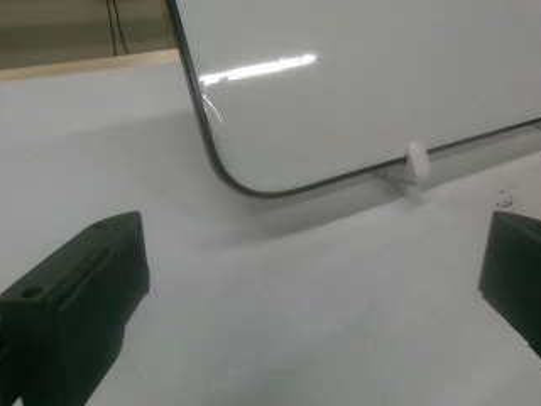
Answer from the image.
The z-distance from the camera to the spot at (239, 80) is 19 centimetres.
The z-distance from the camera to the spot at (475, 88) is 24 centimetres.
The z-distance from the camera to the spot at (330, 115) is 20 centimetres.
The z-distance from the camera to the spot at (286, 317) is 17 centimetres.
